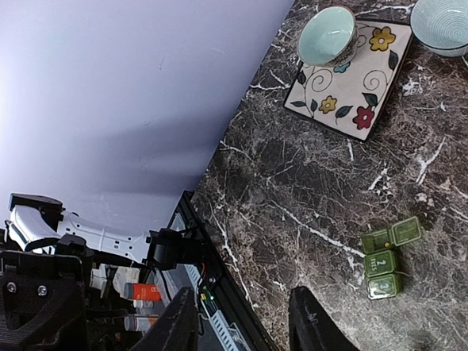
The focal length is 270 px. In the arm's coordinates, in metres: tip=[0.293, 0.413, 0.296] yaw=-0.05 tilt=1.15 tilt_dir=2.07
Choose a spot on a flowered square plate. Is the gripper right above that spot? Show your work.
Flowered square plate: pixel (369, 85)
Going straight down, the gripper lands at: (422, 270)
Error right in the image ≈ -0.014 m
Error up in the image ≈ 0.277 m
Image right, in the arm's axes = (cos(yaw), sin(yaw)) = (cos(-0.05), sin(-0.05)) = (0.999, -0.050)
Image up, in the arm's axes = (-sin(yaw), cos(yaw)) = (0.050, 0.999)
Move = error right × image right + error up × image up = -0.014 × (0.999, -0.050) + 0.277 × (0.050, 0.999) = (0.000, 0.277) m
Goal = tip + move = (0.293, 0.413) + (0.000, 0.277) = (0.293, 0.690) m
Length of the move = √(0.000² + 0.277²) = 0.277 m
Lined up (within 0.02 m)? 0.277 ≥ 0.02, so no
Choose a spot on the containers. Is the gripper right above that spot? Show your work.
Containers: pixel (389, 256)
Going straight down, the gripper lands at: (422, 270)
Error right in the image ≈ -0.034 m
Error up in the image ≈ 0.024 m
Image right, in the arm's axes = (cos(yaw), sin(yaw)) = (cos(-0.05), sin(-0.05)) = (0.999, -0.050)
Image up, in the arm's axes = (-sin(yaw), cos(yaw)) = (0.050, 0.999)
Move = error right × image right + error up × image up = -0.034 × (0.999, -0.050) + 0.024 × (0.050, 0.999) = (-0.033, 0.026) m
Goal = tip + move = (0.293, 0.413) + (-0.033, 0.026) = (0.260, 0.439) m
Length of the move = √((-0.033)² + 0.026²) = 0.042 m
Lined up (within 0.02 m)? 0.042 ≥ 0.02, so no
